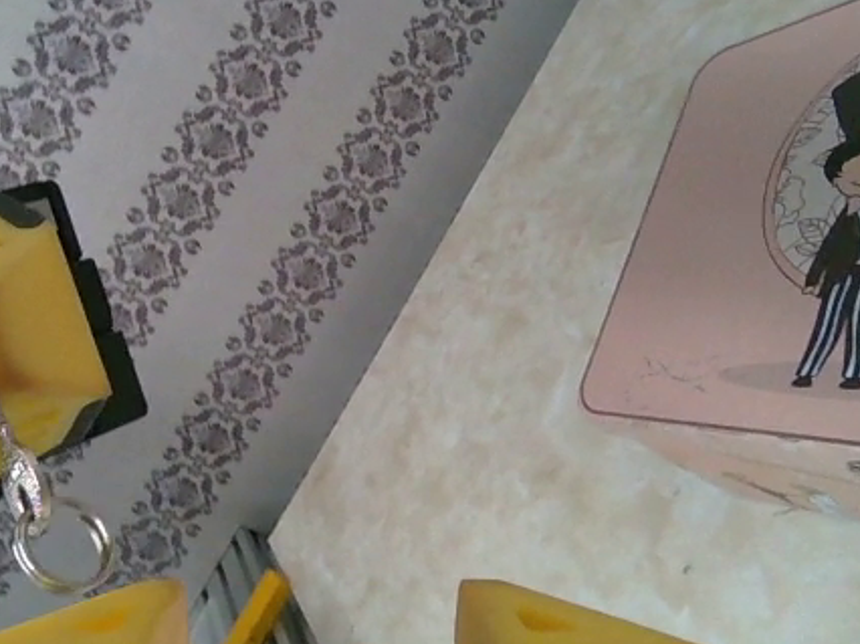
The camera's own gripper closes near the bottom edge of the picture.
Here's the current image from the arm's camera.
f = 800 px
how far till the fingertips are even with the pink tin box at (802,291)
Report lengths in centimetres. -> The pink tin box at (802,291): 16.5 centimetres.
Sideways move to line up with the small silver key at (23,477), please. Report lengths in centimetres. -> 4.9 centimetres left, roughly.
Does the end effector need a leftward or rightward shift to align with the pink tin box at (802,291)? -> That's right.
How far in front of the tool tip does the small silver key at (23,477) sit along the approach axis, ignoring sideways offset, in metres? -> 0.038 metres ahead.
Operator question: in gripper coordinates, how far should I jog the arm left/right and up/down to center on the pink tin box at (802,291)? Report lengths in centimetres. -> Move 15.8 centimetres right and 3.1 centimetres down.
